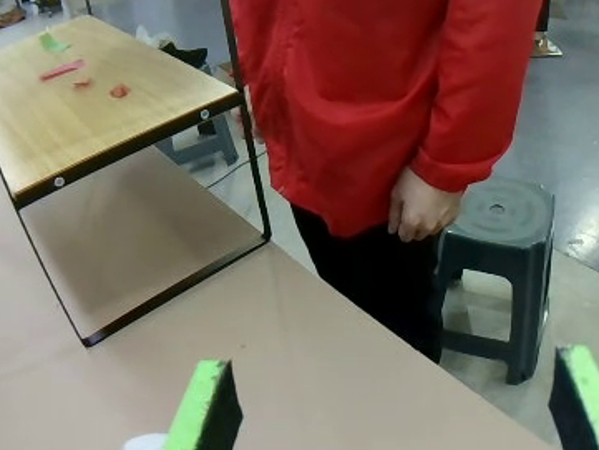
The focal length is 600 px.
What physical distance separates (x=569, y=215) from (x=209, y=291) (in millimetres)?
1624

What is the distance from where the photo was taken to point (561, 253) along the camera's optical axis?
1.71 meters

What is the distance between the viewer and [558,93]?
2.52 m

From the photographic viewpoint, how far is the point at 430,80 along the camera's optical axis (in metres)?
0.57

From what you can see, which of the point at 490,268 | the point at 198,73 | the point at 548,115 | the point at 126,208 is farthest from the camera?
the point at 548,115

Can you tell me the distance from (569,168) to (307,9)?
1.78m

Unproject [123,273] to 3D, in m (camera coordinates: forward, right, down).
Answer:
(0.578, -0.176, 0.048)

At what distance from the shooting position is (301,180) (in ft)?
2.38

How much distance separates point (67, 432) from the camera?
432mm

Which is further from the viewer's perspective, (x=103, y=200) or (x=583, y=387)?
(x=103, y=200)

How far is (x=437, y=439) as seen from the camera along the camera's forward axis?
0.40 m

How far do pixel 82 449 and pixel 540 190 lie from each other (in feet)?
3.83

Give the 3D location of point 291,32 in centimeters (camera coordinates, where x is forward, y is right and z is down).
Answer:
(62.2, -1.2, -20.7)

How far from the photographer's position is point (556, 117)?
2349 mm

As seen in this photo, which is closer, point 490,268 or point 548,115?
point 490,268

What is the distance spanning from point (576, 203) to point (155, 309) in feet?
5.68

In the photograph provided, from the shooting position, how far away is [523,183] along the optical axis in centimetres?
132.3
